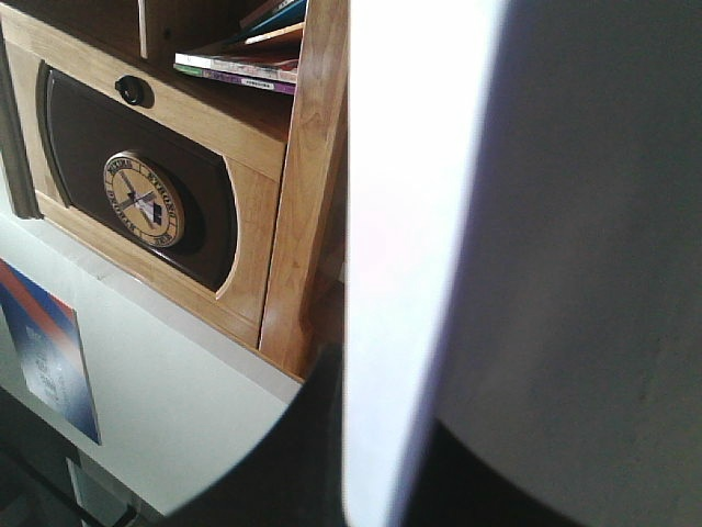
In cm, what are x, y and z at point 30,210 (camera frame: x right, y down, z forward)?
(-59.1, -6.6, 101.3)

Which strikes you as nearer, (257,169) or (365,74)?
(365,74)

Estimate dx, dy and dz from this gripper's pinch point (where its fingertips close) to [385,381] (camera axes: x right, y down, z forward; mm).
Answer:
(6, -6, -23)

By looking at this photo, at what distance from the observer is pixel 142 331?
1.051 metres

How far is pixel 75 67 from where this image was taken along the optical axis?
2.484 feet

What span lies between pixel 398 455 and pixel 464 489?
11 mm

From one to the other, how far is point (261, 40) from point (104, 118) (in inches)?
11.04

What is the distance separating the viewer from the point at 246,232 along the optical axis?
758mm

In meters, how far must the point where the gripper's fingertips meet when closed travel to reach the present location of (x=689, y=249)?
0.306

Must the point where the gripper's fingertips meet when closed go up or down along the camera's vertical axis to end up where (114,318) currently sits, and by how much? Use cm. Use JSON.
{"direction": "down", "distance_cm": 11.5}

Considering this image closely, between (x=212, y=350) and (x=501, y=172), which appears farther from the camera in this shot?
(x=212, y=350)

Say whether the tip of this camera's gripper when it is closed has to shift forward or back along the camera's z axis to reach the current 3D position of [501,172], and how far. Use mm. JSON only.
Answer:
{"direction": "forward", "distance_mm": 126}

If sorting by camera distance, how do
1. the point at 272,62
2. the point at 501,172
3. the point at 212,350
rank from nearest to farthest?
the point at 501,172 < the point at 272,62 < the point at 212,350

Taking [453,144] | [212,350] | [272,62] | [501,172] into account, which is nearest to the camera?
[453,144]

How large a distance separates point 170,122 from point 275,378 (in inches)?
17.30

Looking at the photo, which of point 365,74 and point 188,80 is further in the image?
point 188,80

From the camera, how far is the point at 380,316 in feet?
0.220

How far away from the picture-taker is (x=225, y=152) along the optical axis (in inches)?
27.40

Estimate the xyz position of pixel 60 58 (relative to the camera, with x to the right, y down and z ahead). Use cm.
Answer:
(-40.3, -26.1, 76.4)

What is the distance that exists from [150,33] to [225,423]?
0.719 metres

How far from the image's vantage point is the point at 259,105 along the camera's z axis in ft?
2.210

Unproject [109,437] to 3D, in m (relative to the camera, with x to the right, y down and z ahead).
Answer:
(-0.636, 0.507, 1.448)

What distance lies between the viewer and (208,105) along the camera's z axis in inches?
26.53

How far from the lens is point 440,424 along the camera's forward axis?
3.36 inches

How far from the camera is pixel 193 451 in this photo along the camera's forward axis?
1212 mm

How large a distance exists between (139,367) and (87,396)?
357 millimetres

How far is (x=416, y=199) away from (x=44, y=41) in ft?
2.856
